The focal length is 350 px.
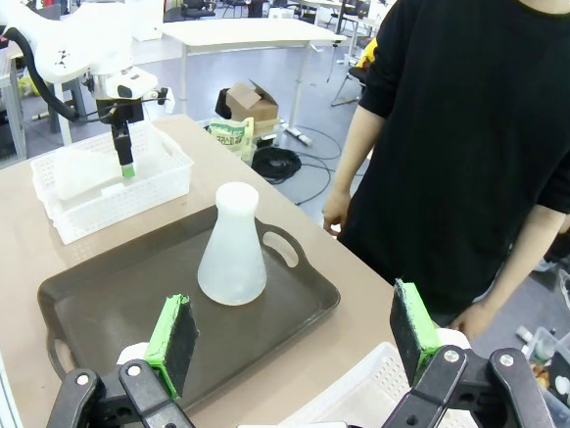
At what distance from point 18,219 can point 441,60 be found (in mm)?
797

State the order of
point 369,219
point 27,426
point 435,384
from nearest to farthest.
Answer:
point 435,384 < point 27,426 < point 369,219

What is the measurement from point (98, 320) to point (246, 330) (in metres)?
0.22

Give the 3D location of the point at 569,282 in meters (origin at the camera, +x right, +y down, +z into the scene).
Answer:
(1.871, 0.448, 1.759)

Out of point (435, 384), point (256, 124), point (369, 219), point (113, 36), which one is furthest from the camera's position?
point (256, 124)

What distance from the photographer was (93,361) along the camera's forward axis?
39.6 centimetres

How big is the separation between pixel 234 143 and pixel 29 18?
176.5 centimetres

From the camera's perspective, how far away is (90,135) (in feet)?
8.05

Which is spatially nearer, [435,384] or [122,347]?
[435,384]

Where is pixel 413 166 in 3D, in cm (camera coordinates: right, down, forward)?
(21.1, -7.7, 55.2)

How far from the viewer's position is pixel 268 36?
1903mm

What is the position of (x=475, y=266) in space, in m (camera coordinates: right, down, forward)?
(0.339, 0.094, 0.563)

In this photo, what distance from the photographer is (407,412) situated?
0.230 ft

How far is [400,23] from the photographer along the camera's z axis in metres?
0.51

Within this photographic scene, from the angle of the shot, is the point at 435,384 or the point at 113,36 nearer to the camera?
the point at 435,384

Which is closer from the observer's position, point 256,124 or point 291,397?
point 291,397

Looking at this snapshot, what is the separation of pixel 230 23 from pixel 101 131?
133.3cm

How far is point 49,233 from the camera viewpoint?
55.2cm

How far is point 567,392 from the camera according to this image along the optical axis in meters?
1.20

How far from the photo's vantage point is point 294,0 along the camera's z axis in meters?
5.77

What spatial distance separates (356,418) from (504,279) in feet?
1.29

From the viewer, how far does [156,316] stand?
46.9 cm

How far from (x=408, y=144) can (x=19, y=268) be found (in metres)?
0.69
